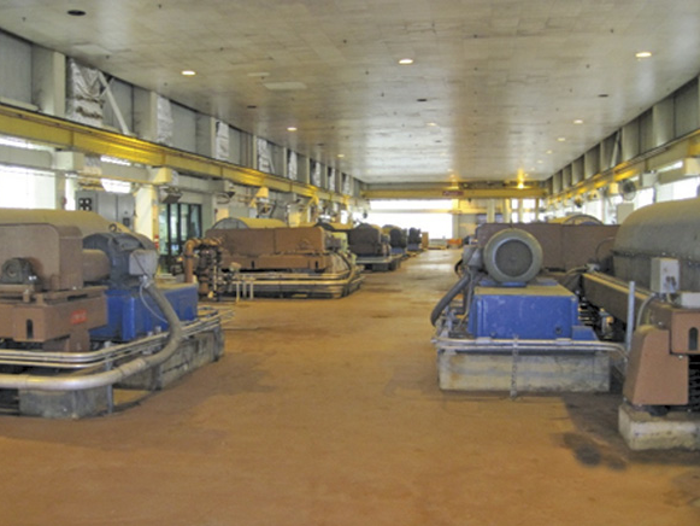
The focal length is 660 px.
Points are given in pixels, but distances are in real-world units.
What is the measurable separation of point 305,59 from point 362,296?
5.61 meters

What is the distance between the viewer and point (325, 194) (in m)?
34.2

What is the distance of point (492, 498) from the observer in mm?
3762

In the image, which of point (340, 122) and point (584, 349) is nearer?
point (584, 349)

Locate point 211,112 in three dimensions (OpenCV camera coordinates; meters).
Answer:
(-4.09, -4.42, 19.60)

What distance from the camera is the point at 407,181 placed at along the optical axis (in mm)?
47449

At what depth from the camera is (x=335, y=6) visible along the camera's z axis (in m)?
10.2

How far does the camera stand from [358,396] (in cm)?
618

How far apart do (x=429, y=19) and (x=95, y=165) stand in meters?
7.79

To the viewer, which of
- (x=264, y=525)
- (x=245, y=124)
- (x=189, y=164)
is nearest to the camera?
(x=264, y=525)

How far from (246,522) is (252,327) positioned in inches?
286

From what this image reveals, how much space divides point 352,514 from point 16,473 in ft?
7.25

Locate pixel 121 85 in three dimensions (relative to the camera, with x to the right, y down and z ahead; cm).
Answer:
(-540, -419, 1567)

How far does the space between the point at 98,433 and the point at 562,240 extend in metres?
9.63

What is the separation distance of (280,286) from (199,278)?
207 cm

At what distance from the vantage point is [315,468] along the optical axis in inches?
167

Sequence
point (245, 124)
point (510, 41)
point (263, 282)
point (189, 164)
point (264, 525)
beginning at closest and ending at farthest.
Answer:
1. point (264, 525)
2. point (510, 41)
3. point (263, 282)
4. point (189, 164)
5. point (245, 124)

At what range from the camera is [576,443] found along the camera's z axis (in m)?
4.73

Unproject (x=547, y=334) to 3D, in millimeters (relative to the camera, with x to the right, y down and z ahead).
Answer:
(1864, 676, 6279)

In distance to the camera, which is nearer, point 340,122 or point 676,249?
point 676,249

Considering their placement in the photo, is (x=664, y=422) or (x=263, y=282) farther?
(x=263, y=282)

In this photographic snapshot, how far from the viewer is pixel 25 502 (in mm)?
3741

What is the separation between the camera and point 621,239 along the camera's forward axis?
8.10m
